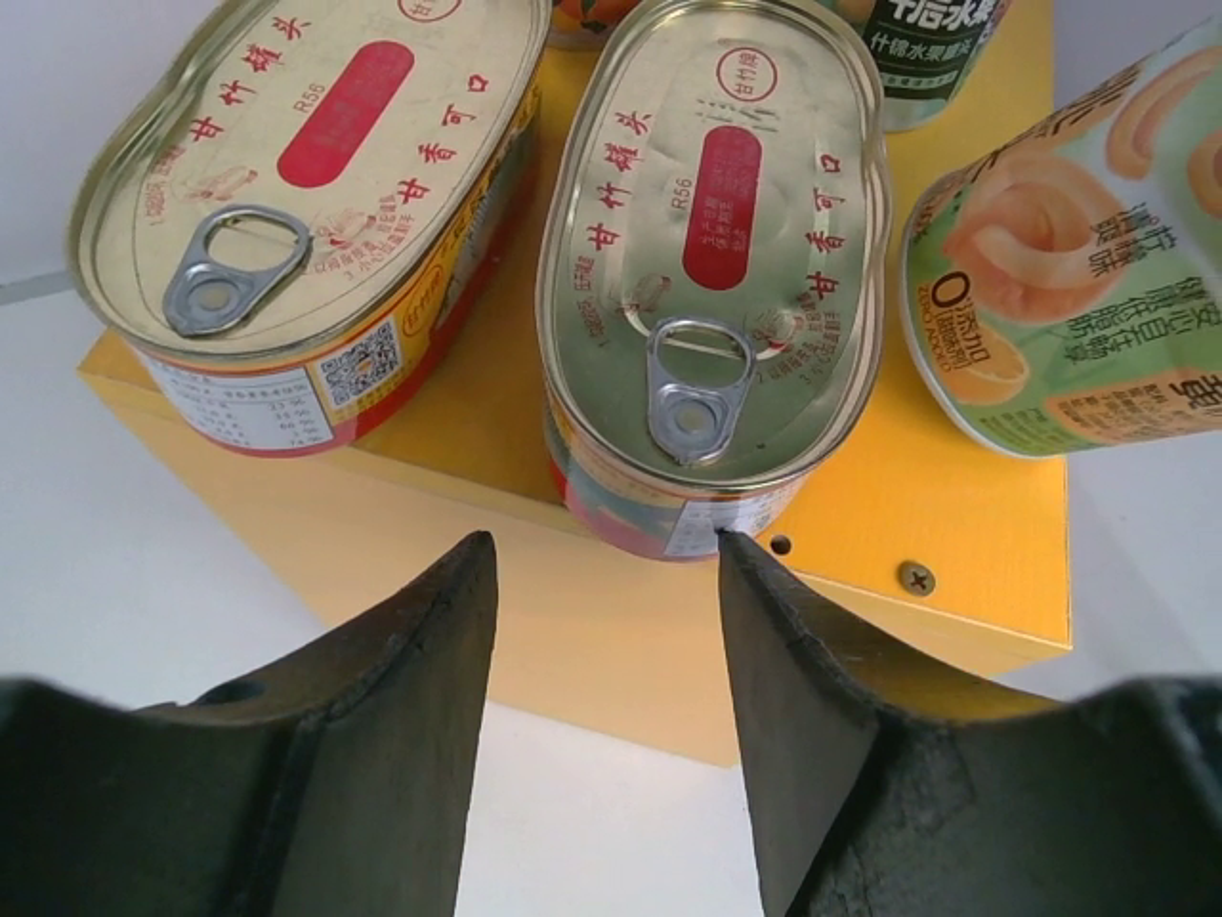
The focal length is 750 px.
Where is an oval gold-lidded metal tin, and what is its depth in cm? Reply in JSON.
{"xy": [711, 300], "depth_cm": 15.0}
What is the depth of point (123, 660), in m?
0.470
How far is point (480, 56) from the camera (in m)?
0.176
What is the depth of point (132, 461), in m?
0.527
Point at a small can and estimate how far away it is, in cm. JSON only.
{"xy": [287, 234], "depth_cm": 14.7}
